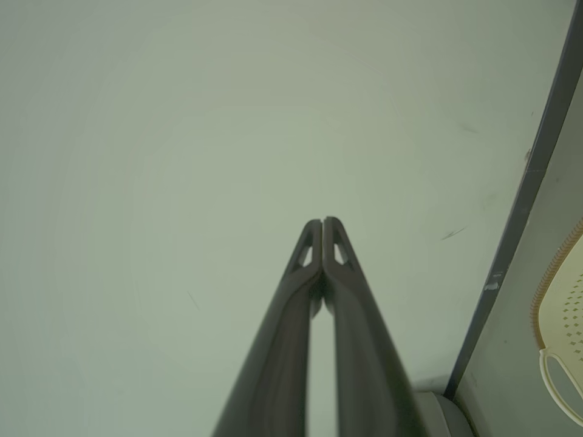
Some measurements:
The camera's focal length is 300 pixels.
The real-world distance between point <88, 84> and point <13, 159> is approximately 203 millimetres.
The z-distance from the camera to point <88, 84> is 462 millimetres.
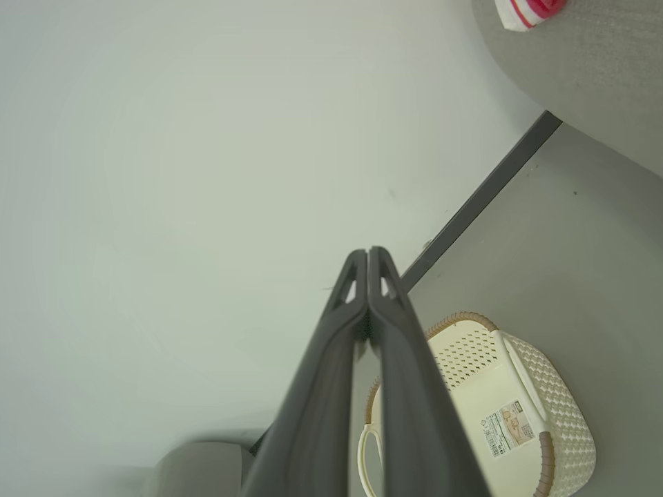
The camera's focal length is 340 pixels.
The real-world distance between point <146, 149> and point <113, 350> is approximately 540 millimetres.
The z-distance from the camera to point <524, 203> is 564 millimetres.
